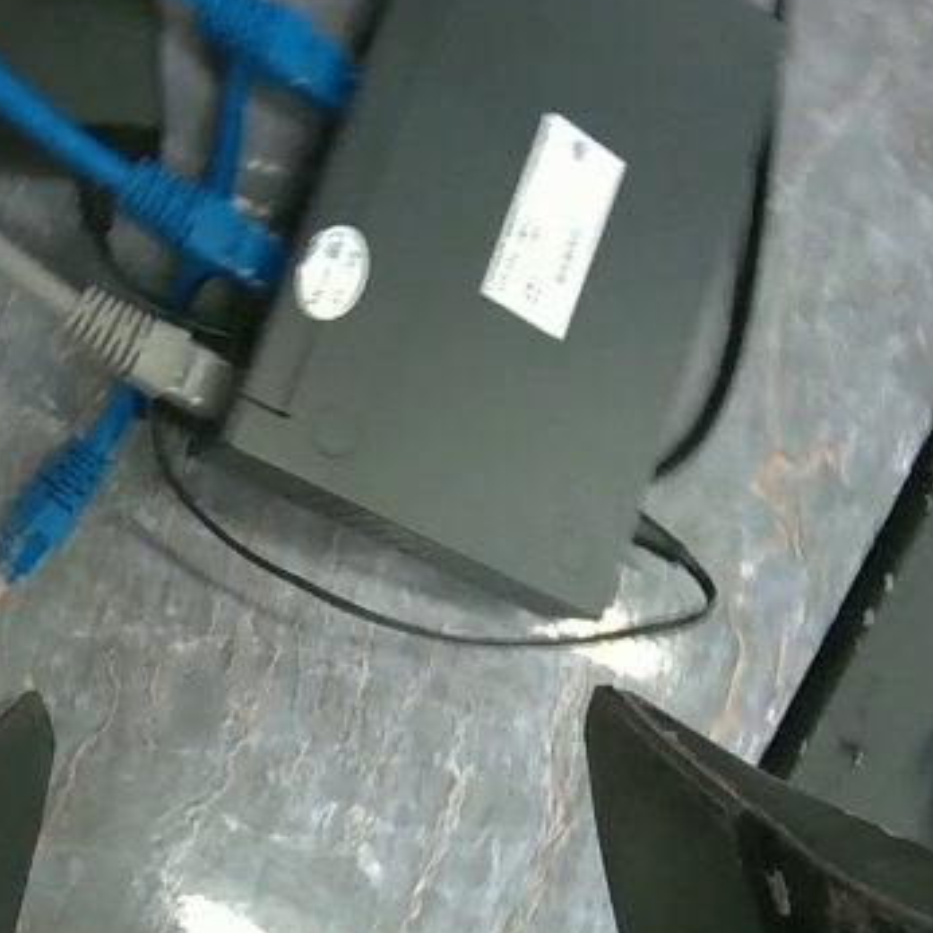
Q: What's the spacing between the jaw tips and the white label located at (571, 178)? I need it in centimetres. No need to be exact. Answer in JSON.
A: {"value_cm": 15}
